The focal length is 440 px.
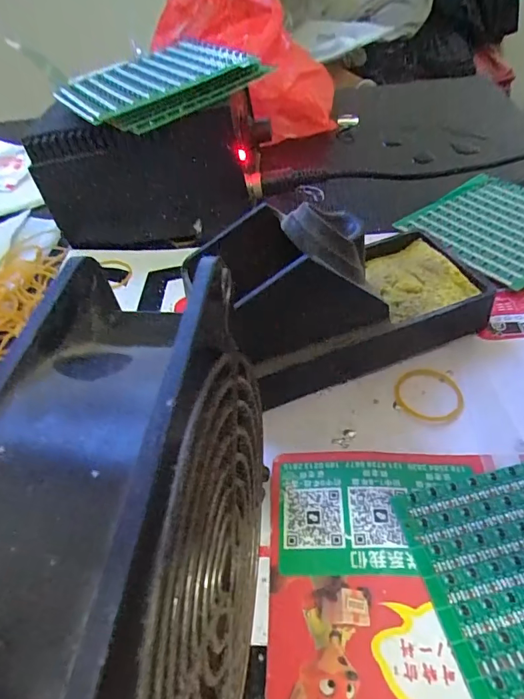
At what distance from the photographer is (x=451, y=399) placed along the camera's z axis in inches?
8.41

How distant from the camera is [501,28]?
4.490ft

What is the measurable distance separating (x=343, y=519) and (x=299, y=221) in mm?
127

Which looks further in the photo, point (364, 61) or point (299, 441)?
point (364, 61)

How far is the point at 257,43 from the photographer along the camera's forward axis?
16.03 inches

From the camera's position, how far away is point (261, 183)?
305 mm

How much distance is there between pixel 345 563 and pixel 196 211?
0.779 feet

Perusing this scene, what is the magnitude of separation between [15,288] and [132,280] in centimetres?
7.4

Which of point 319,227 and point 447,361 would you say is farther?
point 447,361

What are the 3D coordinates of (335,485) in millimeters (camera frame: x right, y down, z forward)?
(31, 57, 184)

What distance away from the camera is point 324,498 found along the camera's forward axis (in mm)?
182

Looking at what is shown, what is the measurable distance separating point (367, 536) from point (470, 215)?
0.782ft

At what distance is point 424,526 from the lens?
168mm

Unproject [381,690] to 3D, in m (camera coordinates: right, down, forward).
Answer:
(0.038, 0.108, 0.139)

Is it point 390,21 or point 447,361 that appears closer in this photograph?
point 447,361

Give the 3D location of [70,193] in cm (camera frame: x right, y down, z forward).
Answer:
(-13.0, -10.6, 29.9)

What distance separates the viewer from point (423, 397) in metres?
0.217

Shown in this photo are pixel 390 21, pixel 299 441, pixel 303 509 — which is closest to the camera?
pixel 303 509

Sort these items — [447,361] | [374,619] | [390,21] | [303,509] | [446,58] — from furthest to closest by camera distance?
[446,58] → [390,21] → [447,361] → [303,509] → [374,619]

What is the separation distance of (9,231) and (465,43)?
1.419m

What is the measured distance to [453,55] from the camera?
4.112ft

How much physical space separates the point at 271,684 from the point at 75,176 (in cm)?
29.5

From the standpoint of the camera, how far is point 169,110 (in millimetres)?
253
